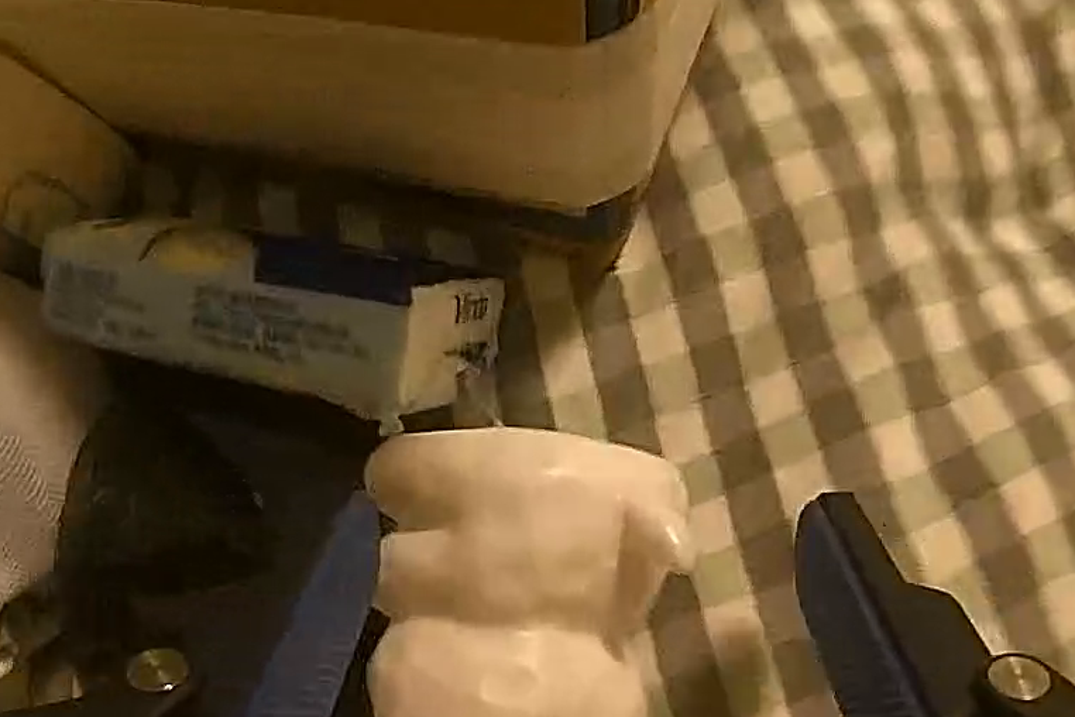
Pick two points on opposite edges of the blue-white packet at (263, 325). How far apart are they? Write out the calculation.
Real size ~ 2.3 cm
Opposite edges: (251, 385), (283, 237)
Apparent size = sqrt((283 - 251)**2 + (385 - 237)**2) = 151 px
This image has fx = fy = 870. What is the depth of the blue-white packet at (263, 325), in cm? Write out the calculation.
Distance = focal length * real size / apparent size = 870 * 2.3 / 151 = 13.3 cm
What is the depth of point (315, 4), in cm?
11.3
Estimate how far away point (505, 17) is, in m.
0.107
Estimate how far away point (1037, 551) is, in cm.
13.0
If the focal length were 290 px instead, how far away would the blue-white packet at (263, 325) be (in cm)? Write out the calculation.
Distance = focal length * real size / apparent size = 290 * 2.3 / 151 = 4.4 cm
